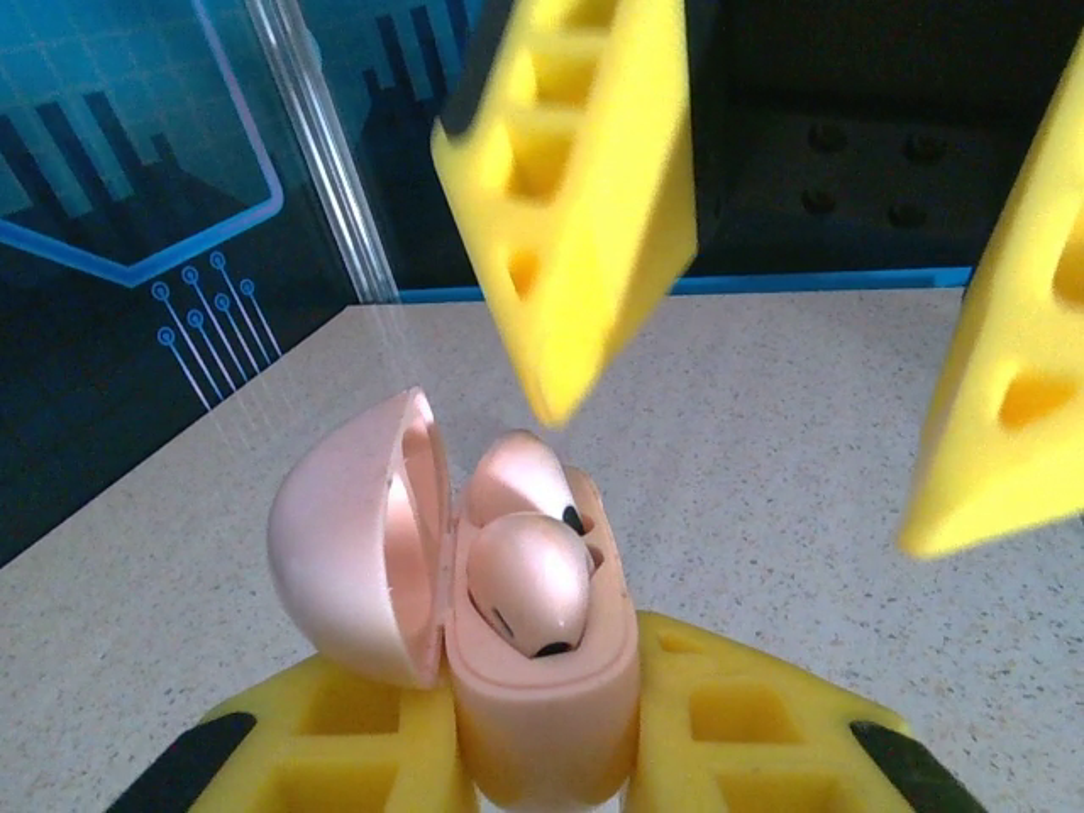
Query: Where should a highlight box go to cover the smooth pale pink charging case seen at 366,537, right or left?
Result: left
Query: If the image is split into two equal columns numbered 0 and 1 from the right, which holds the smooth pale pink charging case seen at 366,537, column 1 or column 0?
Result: column 1
